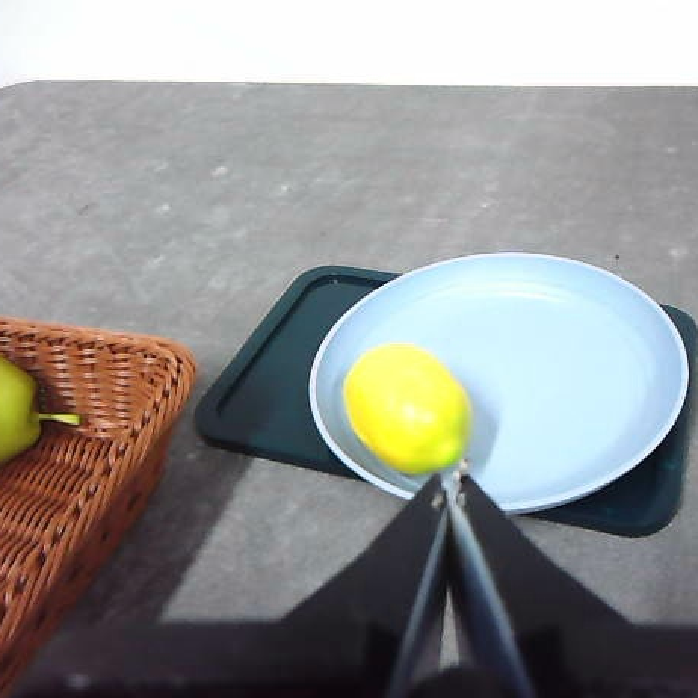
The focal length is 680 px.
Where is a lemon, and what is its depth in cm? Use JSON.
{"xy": [405, 408], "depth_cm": 30.6}
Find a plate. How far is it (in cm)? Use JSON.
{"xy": [559, 361], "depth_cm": 38.7}
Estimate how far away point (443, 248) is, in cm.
50.5
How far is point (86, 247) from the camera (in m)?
0.560
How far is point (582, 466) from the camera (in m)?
0.332
